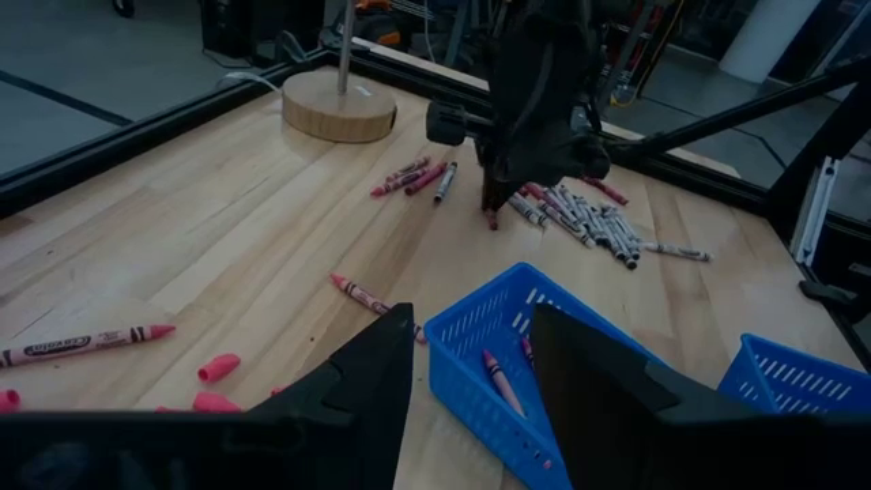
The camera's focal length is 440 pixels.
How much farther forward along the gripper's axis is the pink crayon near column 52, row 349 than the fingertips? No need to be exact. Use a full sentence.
Projected onto the approach axis, the distance from the fingertips to the pink crayon near column 52, row 349 comes to 12 cm.
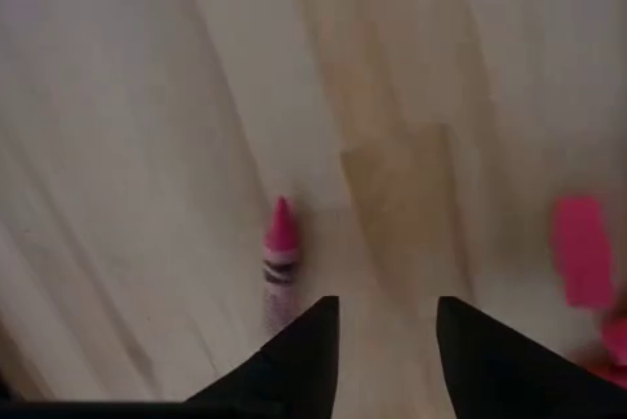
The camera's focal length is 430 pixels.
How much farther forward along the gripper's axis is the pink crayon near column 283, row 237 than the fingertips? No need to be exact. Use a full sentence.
Projected onto the approach axis, the distance from the fingertips to the pink crayon near column 283, row 237 comes to 1 cm.
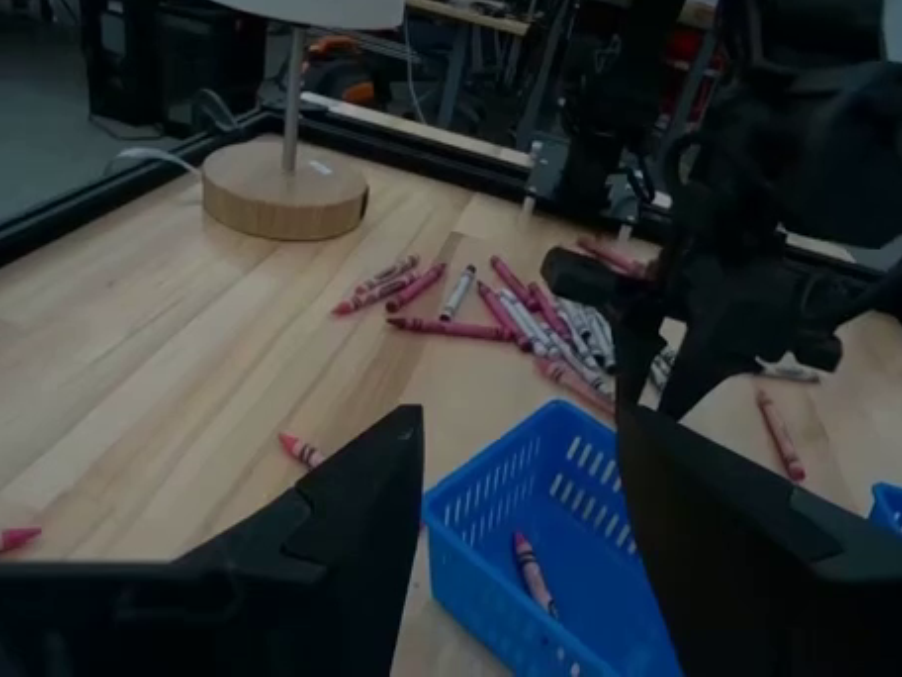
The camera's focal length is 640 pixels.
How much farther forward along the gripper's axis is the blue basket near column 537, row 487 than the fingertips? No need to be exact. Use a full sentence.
Projected onto the approach axis, the distance from the fingertips to the blue basket near column 537, row 487 comes to 19 cm.
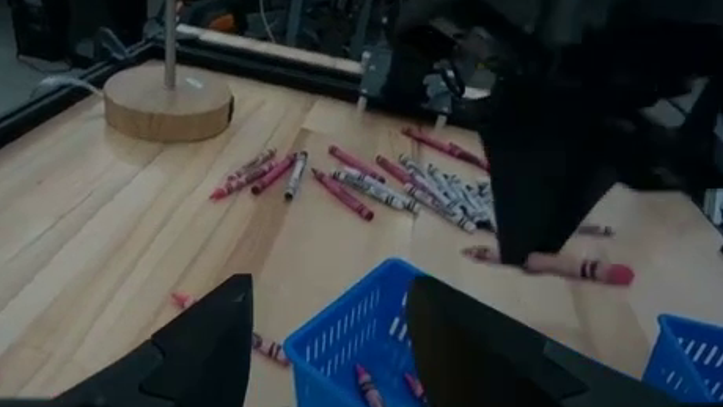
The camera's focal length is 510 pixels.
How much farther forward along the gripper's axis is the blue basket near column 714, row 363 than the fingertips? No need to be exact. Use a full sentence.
Projected onto the approach axis, the distance from the fingertips to the blue basket near column 714, row 363 comes to 17 cm.
